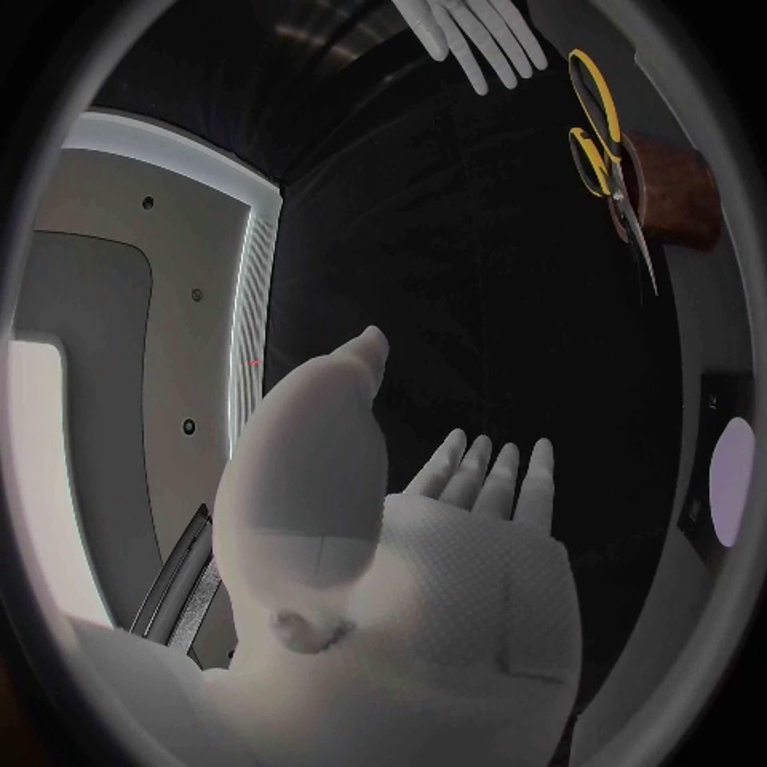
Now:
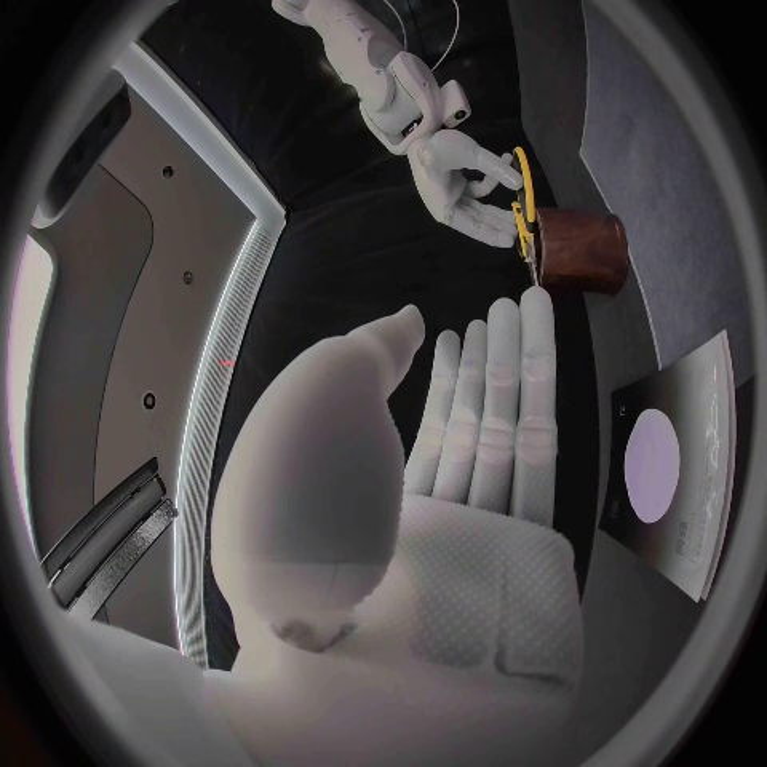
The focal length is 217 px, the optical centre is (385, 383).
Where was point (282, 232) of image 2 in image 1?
[280, 211]
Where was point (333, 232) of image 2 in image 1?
[334, 193]
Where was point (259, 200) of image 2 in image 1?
[249, 187]
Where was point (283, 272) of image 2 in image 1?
[291, 251]
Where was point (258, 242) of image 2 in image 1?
[258, 230]
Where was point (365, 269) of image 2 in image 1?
[378, 223]
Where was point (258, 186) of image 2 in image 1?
[244, 174]
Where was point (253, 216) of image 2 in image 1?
[246, 206]
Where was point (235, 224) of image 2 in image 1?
[230, 221]
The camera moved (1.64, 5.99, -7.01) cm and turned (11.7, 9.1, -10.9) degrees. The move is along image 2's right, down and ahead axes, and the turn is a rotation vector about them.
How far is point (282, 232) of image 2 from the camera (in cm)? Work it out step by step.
Match in image 1: (280, 211)
Lens distortion: too large to triangulate
Depth by eye: about 140.9 cm
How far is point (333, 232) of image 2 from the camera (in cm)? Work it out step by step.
Match in image 1: (334, 193)
Lens distortion: too large to triangulate
Depth by eye: about 110.3 cm
